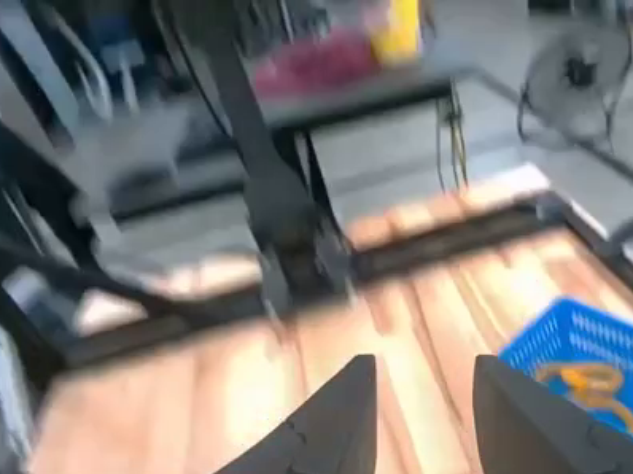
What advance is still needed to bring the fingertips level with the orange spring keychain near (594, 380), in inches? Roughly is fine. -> Estimated 13 in.
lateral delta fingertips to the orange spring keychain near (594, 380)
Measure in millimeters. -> Around 198 mm to the right.
